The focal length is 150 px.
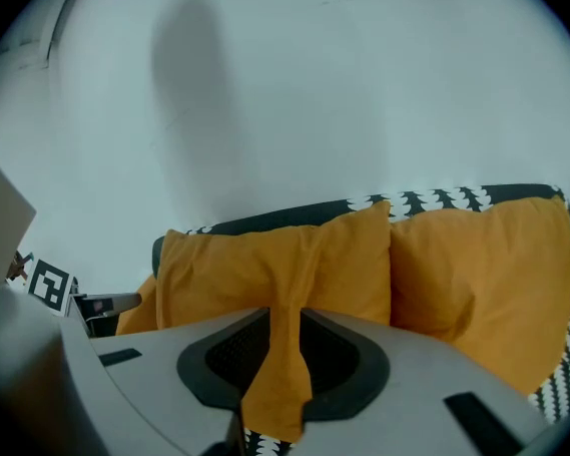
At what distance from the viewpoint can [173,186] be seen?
36.6 centimetres

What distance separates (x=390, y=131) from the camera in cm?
18.7

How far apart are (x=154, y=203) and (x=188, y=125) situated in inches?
12.80

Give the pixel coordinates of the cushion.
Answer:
(260,263)

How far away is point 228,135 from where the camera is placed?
25.9cm

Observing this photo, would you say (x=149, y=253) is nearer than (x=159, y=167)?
No

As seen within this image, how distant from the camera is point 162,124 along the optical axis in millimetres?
270

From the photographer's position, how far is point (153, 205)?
0.44m

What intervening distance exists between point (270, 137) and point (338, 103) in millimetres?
124

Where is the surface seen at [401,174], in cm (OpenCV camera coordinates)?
(20.0, -9.4, 21.6)

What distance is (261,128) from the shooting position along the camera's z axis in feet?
0.79

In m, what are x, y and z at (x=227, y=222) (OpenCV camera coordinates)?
(-0.142, -0.013, 0.362)

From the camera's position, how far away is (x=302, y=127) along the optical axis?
224mm

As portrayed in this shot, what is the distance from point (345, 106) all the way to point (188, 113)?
1.007 feet

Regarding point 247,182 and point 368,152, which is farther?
point 247,182

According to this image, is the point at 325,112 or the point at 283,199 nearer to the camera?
the point at 325,112

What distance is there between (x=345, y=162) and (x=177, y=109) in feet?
1.22

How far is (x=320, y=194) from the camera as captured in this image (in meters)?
0.28
